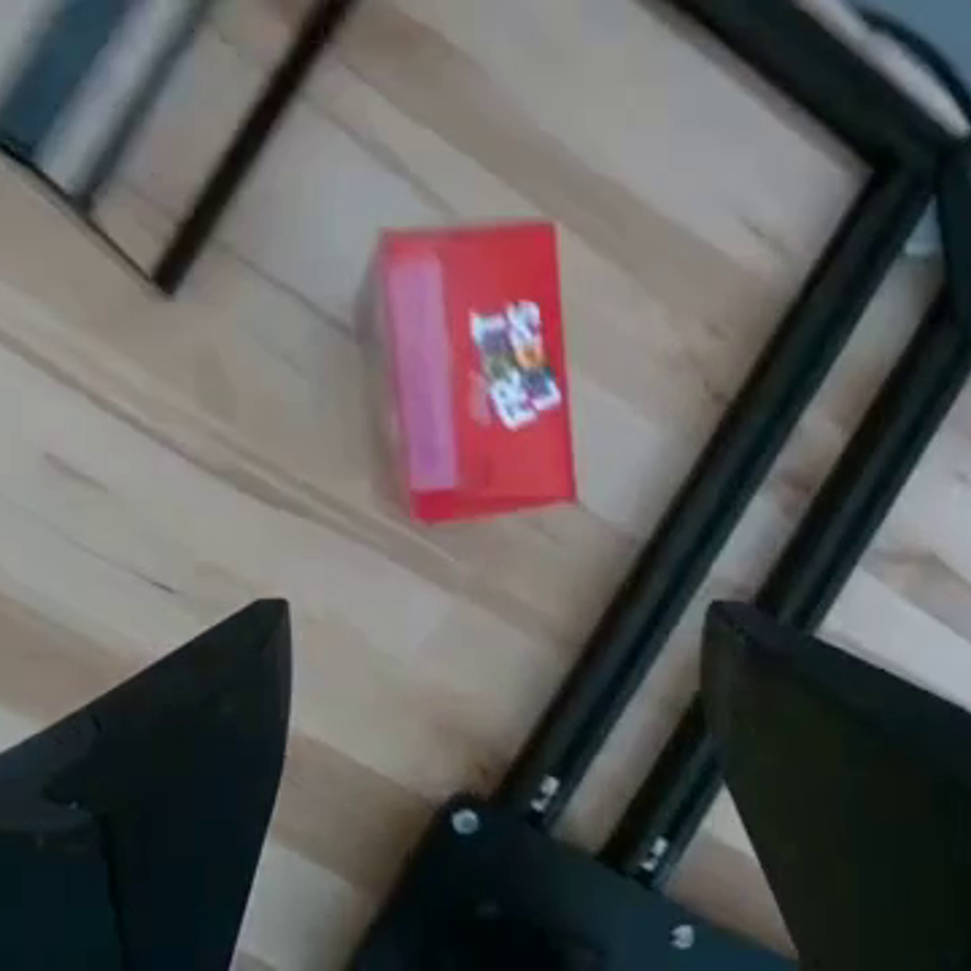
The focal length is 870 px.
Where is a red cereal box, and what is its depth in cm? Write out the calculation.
Location: (476, 365)
Opposite edges: (457, 226), (480, 517)
Span in the image = √((480 - 457)² + (517 - 226)²) = 292 px
True span ≈ 7.1 cm
Depth = focal length × true span / span in the image = 870 × 7.1 / 292 = 21.2 cm
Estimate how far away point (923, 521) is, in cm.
37.2
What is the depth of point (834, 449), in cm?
36.3
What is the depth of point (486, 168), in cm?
33.0
